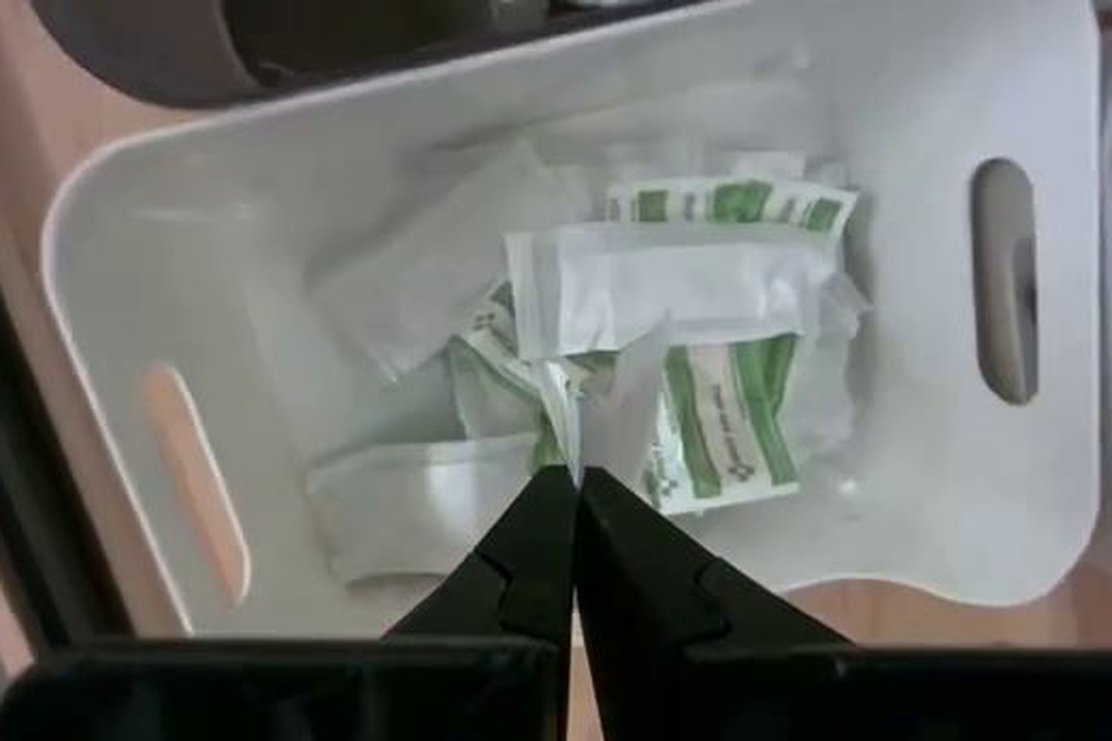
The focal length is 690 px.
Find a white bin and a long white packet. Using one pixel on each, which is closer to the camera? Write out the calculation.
White bin: pixel (953, 81), depth: about 15.1 cm
Long white packet: pixel (403, 294), depth: about 19.0 cm
Compare the depths: 15.1 < 19.0
Closer to the camera: white bin
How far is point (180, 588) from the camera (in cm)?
13.9
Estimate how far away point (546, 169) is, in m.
0.183
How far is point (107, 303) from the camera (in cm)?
13.2
